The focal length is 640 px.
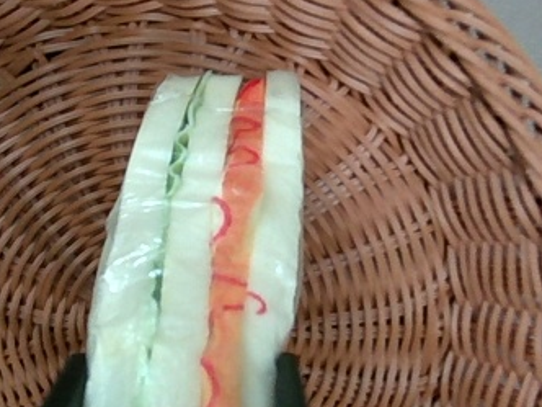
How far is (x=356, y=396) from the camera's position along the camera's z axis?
9.42 inches

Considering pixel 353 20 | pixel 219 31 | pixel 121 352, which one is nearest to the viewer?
pixel 121 352

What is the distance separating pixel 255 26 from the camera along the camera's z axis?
0.211 metres

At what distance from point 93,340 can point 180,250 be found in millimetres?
31

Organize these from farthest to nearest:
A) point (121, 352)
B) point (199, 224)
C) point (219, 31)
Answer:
1. point (219, 31)
2. point (199, 224)
3. point (121, 352)

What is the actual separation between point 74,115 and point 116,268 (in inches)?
3.24

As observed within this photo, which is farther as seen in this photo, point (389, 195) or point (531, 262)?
point (389, 195)

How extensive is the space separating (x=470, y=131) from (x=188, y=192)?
88mm

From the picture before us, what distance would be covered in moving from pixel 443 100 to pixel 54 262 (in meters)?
0.147

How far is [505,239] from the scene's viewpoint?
0.682 feet

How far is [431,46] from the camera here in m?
0.182

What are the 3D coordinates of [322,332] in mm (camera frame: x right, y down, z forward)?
(18, 47, 234)

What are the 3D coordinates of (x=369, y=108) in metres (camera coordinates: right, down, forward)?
(0.034, -0.033, 0.222)

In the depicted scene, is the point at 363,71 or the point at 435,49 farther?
the point at 363,71

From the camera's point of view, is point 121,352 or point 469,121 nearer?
point 121,352

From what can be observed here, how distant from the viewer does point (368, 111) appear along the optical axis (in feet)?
0.728

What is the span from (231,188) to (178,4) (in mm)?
72

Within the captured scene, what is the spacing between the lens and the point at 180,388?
14.1 centimetres

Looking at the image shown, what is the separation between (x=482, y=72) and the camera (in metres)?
0.179

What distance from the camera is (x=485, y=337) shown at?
0.223m

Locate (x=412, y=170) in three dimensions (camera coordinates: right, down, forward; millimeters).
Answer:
(49, -12, 226)

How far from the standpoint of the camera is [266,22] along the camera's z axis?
20.8cm

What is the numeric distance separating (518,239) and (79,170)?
0.489 feet
